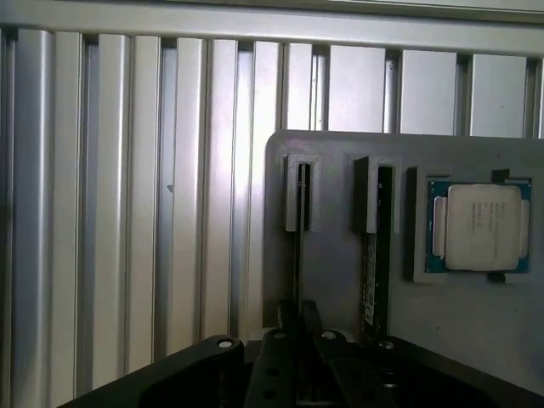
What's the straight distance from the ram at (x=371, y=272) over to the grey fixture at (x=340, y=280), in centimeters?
1.8 centimetres.
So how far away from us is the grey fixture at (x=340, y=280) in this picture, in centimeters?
17.4 centimetres.
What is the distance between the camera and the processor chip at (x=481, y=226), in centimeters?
16.2 centimetres.
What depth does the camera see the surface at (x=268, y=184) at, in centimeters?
17.4 centimetres.
